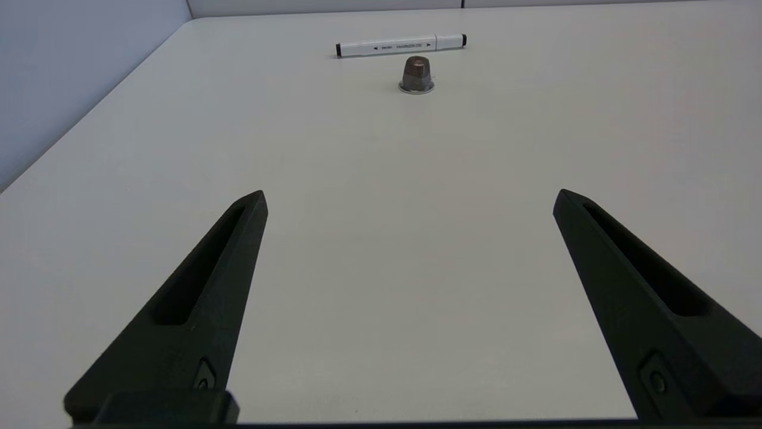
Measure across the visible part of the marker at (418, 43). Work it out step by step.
True span ~ 15.4 cm
Opposite edges: (336, 50), (465, 40)
Apparent span = sqrt((465 - 336)**2 + (50 - 40)**2) = 129 px
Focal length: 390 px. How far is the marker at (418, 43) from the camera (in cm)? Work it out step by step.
Distance from the camera = focal length * true span / apparent span = 390 * 15.4 / 129 = 46.6 cm
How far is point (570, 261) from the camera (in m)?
0.225
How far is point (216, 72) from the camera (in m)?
0.438
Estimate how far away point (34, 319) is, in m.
0.208
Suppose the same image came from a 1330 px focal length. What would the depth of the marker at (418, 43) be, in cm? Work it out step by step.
Distance from the camera = focal length * true span / apparent span = 1330 * 15.4 / 129 = 158.8 cm
